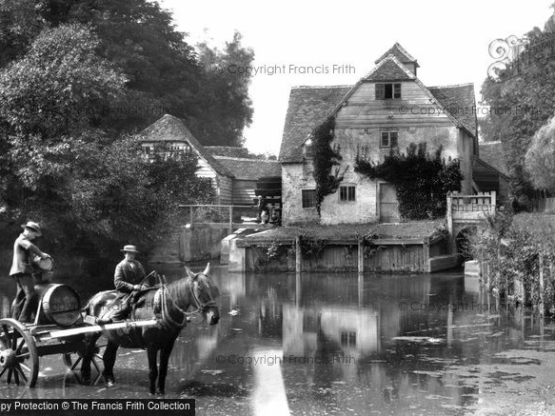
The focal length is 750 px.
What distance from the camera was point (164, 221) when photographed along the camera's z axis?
39.2 metres

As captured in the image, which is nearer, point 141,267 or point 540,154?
point 141,267

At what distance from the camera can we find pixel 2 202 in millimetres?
32207

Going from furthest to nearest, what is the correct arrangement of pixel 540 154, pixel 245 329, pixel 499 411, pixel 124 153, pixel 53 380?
pixel 540 154, pixel 124 153, pixel 245 329, pixel 53 380, pixel 499 411

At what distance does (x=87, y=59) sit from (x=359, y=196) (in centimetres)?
1834

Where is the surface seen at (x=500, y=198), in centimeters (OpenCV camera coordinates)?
(1614, -69, 5435)

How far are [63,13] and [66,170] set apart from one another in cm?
2609

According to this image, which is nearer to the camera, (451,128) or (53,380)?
(53,380)

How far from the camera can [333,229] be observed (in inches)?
1643

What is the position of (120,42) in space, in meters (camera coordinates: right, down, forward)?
(-12.92, -13.63, 62.03)

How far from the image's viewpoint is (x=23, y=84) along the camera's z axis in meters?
32.2

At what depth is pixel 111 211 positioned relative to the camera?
35920mm

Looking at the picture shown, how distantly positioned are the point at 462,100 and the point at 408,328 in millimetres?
30526

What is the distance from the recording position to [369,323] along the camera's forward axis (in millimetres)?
21289

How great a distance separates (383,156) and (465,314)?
22.8 meters

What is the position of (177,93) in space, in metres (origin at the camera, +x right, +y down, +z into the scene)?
(-9.11, -10.41, 68.65)

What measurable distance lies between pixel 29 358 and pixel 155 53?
182 feet

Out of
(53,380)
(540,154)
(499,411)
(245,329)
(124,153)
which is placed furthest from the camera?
(540,154)

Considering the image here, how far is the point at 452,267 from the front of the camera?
4032 centimetres

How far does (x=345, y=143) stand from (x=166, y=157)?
12565mm

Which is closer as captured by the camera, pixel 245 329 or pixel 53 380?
pixel 53 380

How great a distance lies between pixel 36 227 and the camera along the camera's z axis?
44.0ft

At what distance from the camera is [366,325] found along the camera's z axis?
20.9 m
